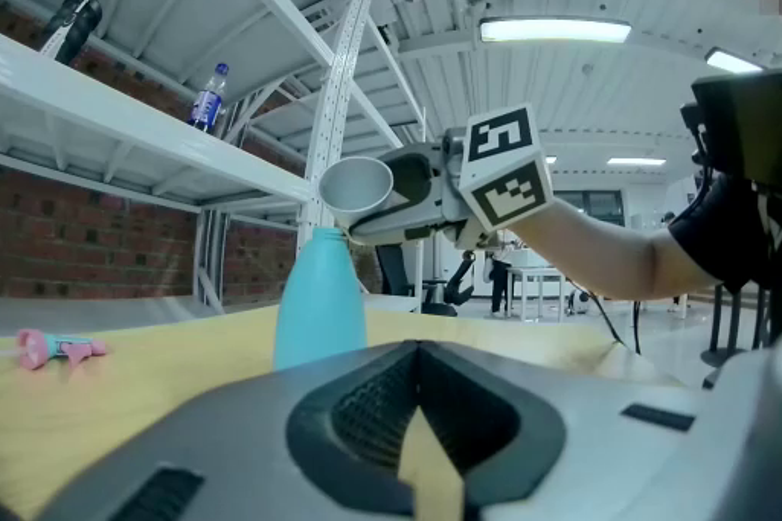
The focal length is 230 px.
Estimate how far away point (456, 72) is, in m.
2.222
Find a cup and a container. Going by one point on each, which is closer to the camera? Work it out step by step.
Cup: at (357, 185), depth ≈ 24.1 cm
Container: at (319, 297), depth ≈ 16.0 cm
Comparison: 16.0 < 24.1
Closer to the camera: container
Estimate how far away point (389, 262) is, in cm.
179.1
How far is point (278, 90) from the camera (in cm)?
106.4
